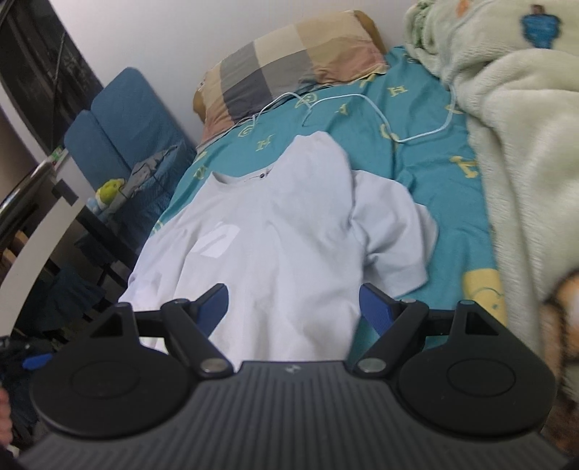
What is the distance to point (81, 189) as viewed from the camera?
140.6 cm

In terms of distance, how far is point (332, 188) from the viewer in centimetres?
33.7

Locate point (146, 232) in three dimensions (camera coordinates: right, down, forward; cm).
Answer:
(-67.8, 2.7, 110.5)

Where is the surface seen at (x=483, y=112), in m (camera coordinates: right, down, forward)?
(0.176, -0.106, 0.189)

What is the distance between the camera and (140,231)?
1093 millimetres

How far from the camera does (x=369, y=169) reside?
0.39m

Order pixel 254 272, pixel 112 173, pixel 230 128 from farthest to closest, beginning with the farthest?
pixel 112 173 → pixel 230 128 → pixel 254 272

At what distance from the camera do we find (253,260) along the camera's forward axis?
307 millimetres

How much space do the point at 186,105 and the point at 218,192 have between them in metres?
0.94

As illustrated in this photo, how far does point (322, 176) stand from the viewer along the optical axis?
1.173 feet

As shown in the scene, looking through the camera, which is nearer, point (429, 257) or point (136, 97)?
point (429, 257)

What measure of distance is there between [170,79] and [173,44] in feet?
0.61

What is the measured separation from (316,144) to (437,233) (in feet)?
0.76

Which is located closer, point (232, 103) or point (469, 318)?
point (469, 318)

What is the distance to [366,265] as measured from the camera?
0.25 meters

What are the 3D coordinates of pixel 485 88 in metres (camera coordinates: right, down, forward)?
(0.187, -0.135, 0.188)

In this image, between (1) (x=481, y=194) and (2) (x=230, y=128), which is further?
(2) (x=230, y=128)

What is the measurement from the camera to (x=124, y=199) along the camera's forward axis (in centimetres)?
95.9

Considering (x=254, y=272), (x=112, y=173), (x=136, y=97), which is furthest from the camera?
(x=112, y=173)

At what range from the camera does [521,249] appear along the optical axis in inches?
5.46

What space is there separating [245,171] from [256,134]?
0.19 meters

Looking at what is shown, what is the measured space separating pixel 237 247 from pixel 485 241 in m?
0.30

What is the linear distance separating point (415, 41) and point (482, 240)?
0.58 metres
